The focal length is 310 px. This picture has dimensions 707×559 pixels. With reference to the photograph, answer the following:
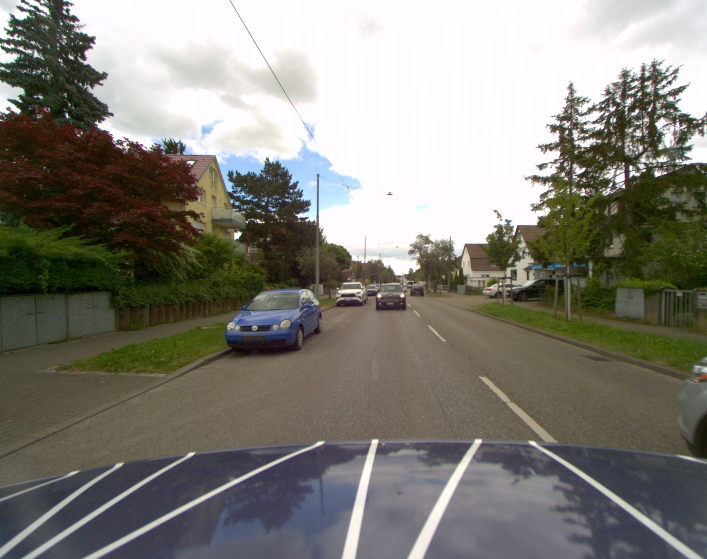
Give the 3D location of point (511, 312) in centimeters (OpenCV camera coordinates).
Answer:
(776, 160, 1435)

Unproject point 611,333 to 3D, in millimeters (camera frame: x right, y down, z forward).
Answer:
(7665, 1613, 8460)

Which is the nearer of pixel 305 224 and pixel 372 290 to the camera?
pixel 305 224

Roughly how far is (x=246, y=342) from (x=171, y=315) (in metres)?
7.28

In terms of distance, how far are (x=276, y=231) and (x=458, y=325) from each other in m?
34.9

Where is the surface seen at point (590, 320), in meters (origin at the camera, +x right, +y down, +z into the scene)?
(9.97, 1.72, 12.06)

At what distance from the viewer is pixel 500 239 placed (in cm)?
1590

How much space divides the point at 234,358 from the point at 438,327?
281 inches

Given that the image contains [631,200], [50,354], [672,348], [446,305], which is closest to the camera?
[672,348]

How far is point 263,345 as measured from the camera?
21.5ft

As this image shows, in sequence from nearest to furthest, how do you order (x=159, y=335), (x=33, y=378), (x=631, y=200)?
(x=33, y=378) → (x=159, y=335) → (x=631, y=200)

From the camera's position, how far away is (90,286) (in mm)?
8621

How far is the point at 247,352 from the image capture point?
21.9ft

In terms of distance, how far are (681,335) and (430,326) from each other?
759 cm

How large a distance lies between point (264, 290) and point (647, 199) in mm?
23395

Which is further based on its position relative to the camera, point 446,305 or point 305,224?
point 305,224

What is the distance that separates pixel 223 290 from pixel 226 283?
1029mm

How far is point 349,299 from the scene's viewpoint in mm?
21039

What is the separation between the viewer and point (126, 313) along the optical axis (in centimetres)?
1022

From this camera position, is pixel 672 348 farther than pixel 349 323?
No

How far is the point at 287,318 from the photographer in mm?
7395

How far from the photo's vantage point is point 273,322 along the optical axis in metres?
7.15

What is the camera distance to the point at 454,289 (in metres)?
46.4
